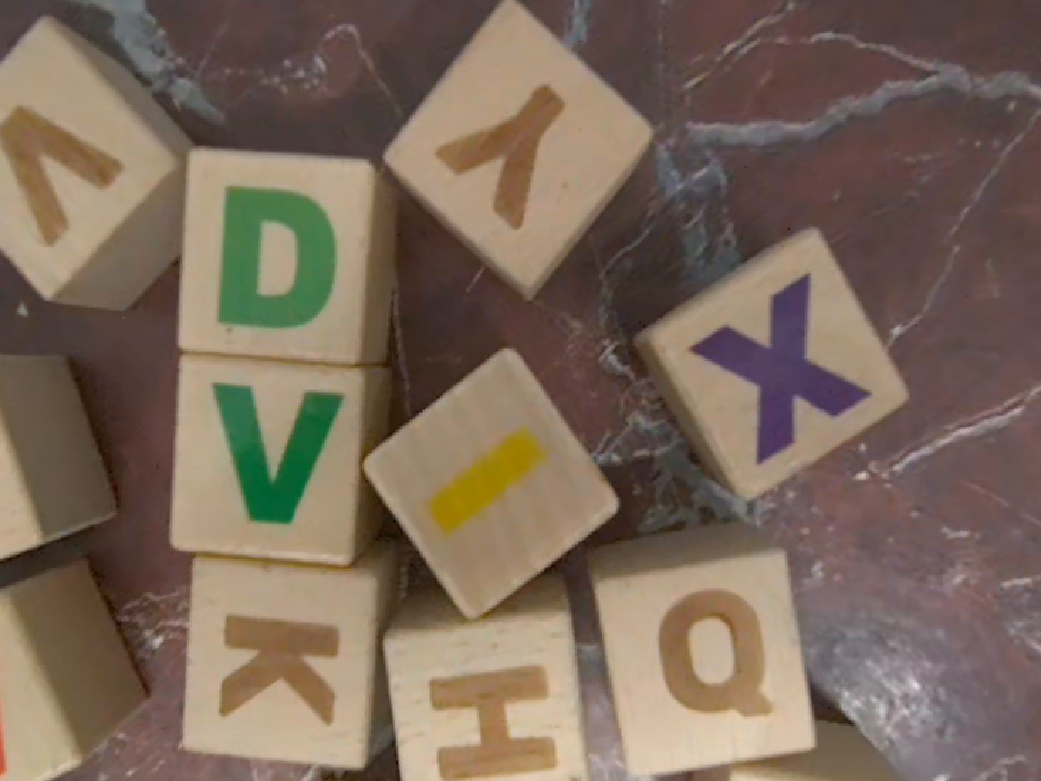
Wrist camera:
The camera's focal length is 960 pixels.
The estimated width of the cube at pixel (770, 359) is 1.2 inches.
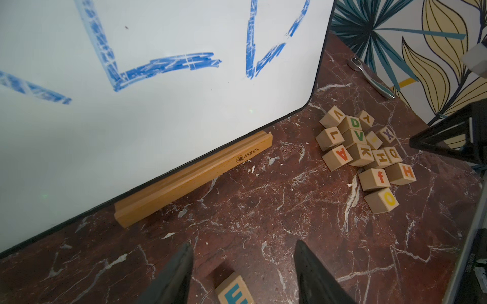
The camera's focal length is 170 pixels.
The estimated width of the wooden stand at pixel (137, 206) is 1.0 inches.
